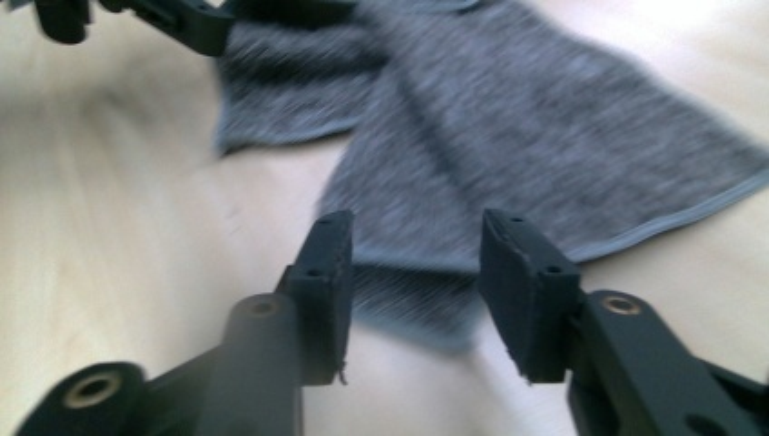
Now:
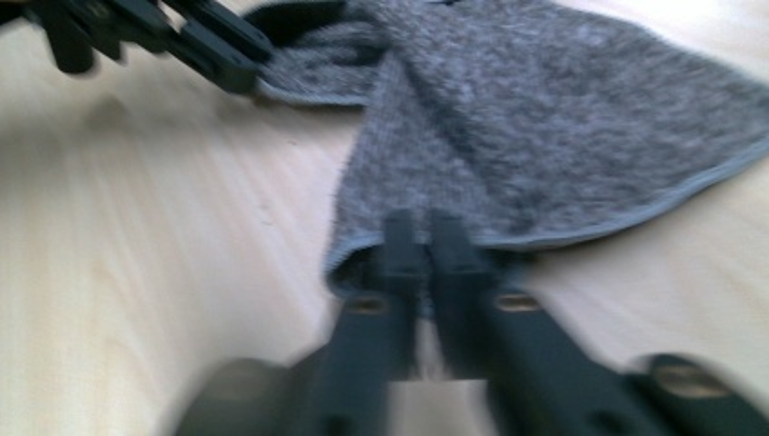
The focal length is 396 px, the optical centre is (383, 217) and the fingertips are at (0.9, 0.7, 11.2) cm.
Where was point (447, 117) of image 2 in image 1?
[434, 134]
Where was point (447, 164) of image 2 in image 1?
[427, 181]
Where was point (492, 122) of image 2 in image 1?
[477, 144]
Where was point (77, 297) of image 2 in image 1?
[40, 293]
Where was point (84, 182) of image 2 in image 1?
[55, 182]
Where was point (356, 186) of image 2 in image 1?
[339, 194]
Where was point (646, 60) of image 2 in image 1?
[637, 97]
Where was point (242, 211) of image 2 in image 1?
[212, 217]
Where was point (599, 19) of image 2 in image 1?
[598, 50]
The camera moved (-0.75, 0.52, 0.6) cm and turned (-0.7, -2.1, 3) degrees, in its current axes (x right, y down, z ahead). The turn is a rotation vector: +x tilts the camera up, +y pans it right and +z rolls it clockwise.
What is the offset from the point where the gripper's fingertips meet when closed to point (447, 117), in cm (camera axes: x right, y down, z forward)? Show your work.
In image 1: (434, 134)
Lens distortion: small
Without the rotation = (434, 134) rotated by (0.7, 2.1, -3) degrees = (444, 126)
Disparity in y = 126 − 117 = 9 px, too small to triangulate
Depth by eye ≈ 18.2 cm
Right of the camera = (x − centre x) × depth / focal length = (447 − 383) × 18.2 / 396 = 2.9 cm
Down from the camera = (y − centre y) × depth / focal length = (117 − 217) × 18.2 / 396 = -4.6 cm
Offset = (right, down, depth) − fingertips = (2.9, -4.6, 18.2) − (0.9, 0.7, 11.2) = (2.0, -5.3, 7.0) cm
Would closing now pinch that exact spot? no
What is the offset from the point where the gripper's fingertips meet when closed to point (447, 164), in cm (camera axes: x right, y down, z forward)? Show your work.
In image 1: (427, 181)
Lens distortion: small
Without the rotation = (427, 181) rotated by (0.7, 2.1, -3) degrees = (440, 173)
Disparity in y = 173 − 164 = 9 px, too small to triangulate
Depth by eye ≈ 16.9 cm
Right of the camera = (x − centre x) × depth / focal length = (447 − 383) × 16.9 / 396 = 2.7 cm
Down from the camera = (y − centre y) × depth / focal length = (164 − 217) × 16.9 / 396 = -2.3 cm
Offset = (right, down, depth) − fingertips = (2.7, -2.3, 16.9) − (0.9, 0.7, 11.2) = (1.8, -3.0, 5.7) cm
Would closing now pinch that exact spot? no
